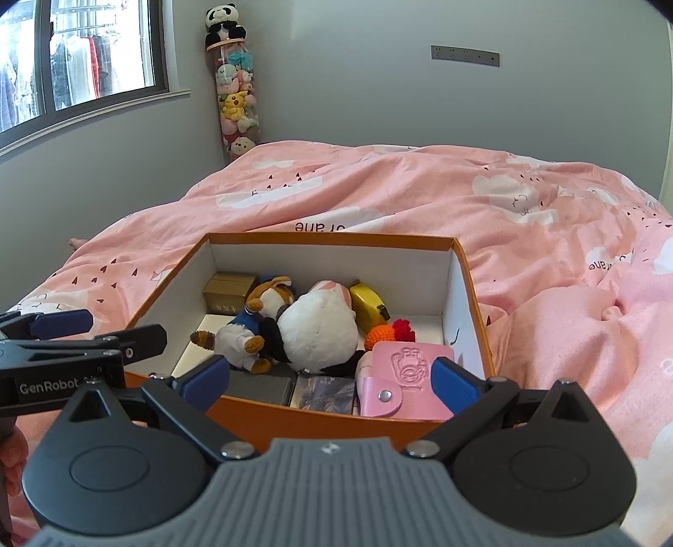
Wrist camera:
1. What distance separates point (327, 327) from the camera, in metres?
0.290 metres
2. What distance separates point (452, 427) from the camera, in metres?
0.065 metres
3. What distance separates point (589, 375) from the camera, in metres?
0.174 metres
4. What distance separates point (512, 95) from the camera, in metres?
1.414 metres
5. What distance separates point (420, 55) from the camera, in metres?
1.464 metres
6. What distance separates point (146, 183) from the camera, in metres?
1.415 metres
